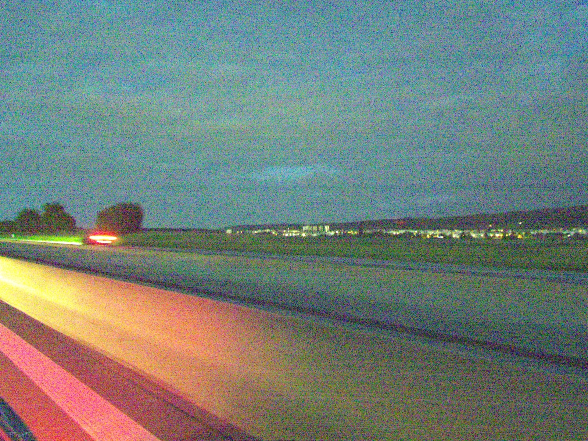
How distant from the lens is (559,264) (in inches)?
675

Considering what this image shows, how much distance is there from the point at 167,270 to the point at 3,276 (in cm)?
346

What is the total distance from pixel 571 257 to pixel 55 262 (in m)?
23.5

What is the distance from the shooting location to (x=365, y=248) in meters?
26.7

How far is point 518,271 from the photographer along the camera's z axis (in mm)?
16575

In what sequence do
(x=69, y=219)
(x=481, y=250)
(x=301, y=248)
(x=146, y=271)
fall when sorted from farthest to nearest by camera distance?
1. (x=69, y=219)
2. (x=301, y=248)
3. (x=481, y=250)
4. (x=146, y=271)

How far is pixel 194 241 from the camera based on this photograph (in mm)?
39573

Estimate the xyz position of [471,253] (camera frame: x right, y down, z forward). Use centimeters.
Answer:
(1039, 188, 2171)

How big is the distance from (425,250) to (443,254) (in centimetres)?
340

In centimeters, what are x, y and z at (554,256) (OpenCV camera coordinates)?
(1403, 188, 2005)

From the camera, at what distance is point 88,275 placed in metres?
11.4

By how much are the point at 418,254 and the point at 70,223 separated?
70414mm

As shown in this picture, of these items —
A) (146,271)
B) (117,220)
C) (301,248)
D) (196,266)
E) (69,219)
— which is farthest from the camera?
(69,219)

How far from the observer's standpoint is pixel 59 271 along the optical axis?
12.6 metres

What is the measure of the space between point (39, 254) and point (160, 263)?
10674 millimetres

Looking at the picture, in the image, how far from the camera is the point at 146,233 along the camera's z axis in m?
55.7

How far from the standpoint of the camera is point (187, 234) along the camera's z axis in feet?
168

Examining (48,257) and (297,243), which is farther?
(297,243)

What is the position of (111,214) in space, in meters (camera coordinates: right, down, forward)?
(-29.64, -1.03, 58.92)

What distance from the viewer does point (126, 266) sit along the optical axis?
1098 cm

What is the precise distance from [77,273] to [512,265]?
1888cm

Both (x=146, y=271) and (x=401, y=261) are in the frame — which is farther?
(x=401, y=261)

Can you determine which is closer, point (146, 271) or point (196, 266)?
point (196, 266)
